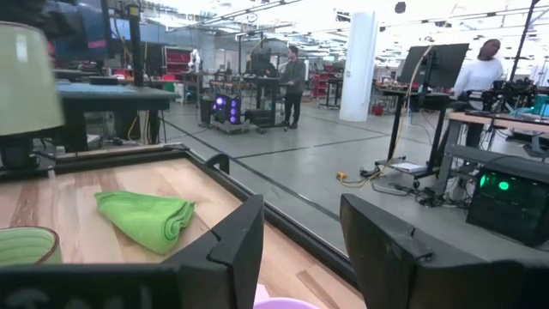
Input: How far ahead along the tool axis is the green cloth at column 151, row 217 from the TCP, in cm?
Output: roughly 26.5 cm
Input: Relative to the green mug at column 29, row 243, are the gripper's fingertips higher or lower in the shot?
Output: higher
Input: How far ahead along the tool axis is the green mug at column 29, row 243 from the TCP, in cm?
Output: roughly 10.7 cm
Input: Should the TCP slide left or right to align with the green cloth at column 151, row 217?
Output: left
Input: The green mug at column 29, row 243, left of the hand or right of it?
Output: left
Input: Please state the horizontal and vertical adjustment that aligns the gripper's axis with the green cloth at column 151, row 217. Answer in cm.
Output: left 19.9 cm, down 18.0 cm
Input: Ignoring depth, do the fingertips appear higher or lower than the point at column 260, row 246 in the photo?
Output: higher
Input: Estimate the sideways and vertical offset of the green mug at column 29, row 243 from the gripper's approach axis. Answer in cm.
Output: left 23.1 cm, down 10.5 cm
